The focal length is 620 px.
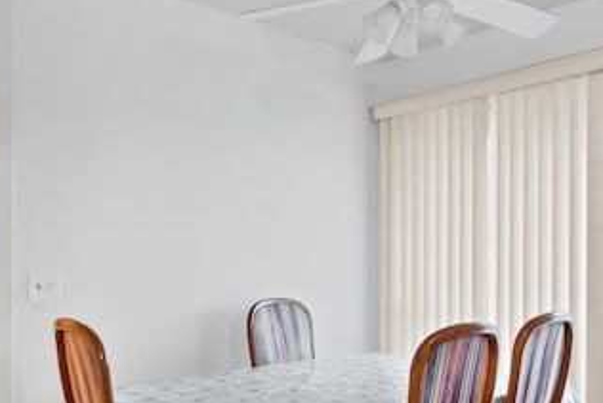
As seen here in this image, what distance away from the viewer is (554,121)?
9.47 ft

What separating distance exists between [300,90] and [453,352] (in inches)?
86.2

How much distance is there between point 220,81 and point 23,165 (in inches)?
41.5

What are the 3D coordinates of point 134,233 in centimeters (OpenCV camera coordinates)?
(-74, 15, 277)

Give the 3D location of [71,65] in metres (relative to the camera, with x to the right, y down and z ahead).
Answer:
(-0.95, -0.55, 2.66)

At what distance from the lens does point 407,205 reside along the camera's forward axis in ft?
11.7

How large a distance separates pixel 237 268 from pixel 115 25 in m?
1.24

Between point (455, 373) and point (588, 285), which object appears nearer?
point (455, 373)

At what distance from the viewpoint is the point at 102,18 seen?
2.76 m

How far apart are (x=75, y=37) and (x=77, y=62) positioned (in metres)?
0.10

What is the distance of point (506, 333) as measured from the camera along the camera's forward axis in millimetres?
3001

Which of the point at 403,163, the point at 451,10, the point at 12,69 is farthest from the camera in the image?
the point at 403,163

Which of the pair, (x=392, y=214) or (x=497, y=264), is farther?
(x=392, y=214)

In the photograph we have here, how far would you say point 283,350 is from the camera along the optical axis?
116 inches

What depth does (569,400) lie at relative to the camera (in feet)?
7.76

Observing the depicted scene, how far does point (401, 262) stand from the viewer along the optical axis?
358cm

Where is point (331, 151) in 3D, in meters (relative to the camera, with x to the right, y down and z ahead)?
(0.18, -0.28, 3.61)

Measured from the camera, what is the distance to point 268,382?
229 cm

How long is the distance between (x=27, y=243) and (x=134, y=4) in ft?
3.82

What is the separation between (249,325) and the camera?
2.88 m

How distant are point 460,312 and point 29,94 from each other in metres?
2.29

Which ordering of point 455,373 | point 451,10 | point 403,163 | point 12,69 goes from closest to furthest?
point 455,373
point 451,10
point 12,69
point 403,163

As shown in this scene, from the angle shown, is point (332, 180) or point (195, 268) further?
point (332, 180)
